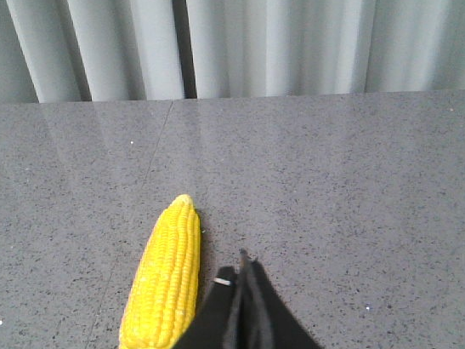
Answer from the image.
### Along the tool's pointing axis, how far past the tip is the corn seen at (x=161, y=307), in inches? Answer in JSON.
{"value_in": 5.6}

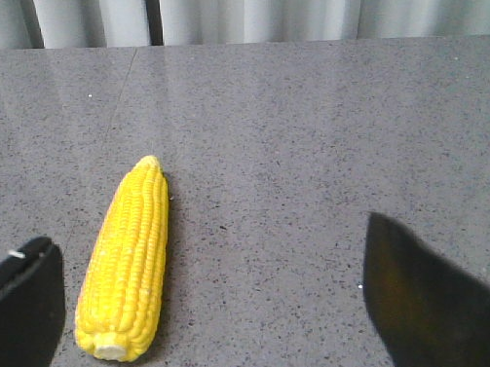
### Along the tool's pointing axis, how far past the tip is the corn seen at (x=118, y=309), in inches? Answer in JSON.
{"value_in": 5.0}

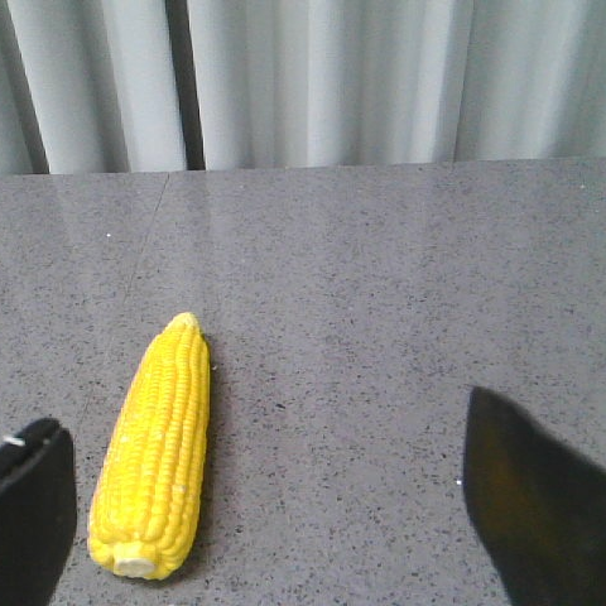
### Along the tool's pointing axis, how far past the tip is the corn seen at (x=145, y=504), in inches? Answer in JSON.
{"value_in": 5.1}

